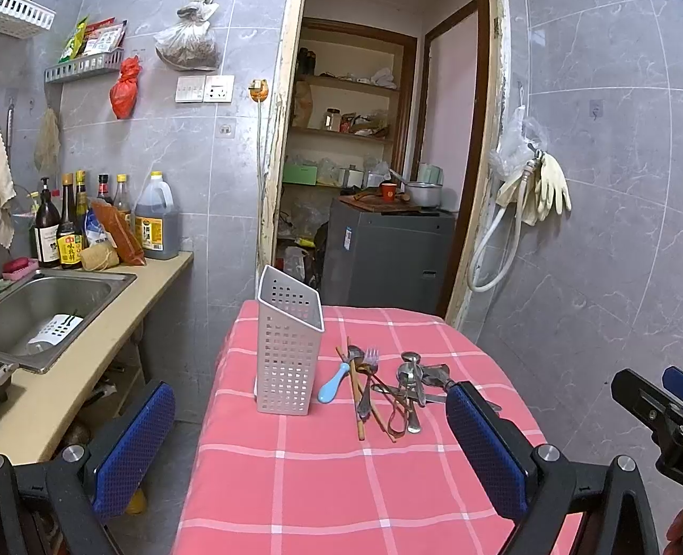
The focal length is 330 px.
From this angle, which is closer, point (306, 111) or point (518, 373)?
point (518, 373)

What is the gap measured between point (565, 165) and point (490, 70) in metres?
0.591

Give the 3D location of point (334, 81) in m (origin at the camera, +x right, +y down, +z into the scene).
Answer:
(-0.024, -1.625, 2.306)

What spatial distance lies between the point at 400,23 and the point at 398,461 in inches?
120.45

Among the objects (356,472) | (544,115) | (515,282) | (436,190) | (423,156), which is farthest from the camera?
(423,156)

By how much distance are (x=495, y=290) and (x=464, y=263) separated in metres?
0.201

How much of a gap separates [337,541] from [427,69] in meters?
2.984

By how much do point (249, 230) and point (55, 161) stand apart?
0.898 metres

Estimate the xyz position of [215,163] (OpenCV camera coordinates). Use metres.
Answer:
(-0.459, -0.424, 1.067)

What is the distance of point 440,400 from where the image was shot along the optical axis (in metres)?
0.482

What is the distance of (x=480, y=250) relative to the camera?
4.432 ft

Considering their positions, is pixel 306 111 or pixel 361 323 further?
pixel 306 111

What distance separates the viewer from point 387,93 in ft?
8.189

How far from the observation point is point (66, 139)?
0.840 meters

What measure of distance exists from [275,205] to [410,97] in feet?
6.533

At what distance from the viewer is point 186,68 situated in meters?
0.890

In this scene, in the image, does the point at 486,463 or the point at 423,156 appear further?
the point at 423,156

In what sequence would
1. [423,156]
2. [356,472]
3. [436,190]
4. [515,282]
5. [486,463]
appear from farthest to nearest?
[423,156] → [436,190] → [515,282] → [356,472] → [486,463]

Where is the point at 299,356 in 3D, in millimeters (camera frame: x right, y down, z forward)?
(-53, 100, 396)

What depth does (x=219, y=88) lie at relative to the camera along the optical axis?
97.1 centimetres

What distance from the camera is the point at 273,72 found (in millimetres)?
1000

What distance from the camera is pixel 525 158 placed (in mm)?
1078

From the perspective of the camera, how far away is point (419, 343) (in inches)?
25.97
